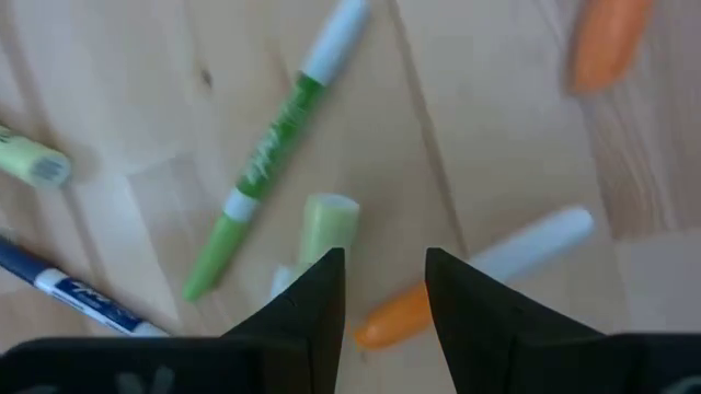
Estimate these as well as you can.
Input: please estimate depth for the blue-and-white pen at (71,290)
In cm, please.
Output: Approx. 16.9 centimetres
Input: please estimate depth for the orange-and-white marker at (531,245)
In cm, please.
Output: Approx. 11.5 centimetres
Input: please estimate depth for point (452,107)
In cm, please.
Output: Approx. 11.5 centimetres
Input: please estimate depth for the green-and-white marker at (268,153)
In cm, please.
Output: Approx. 12.8 centimetres
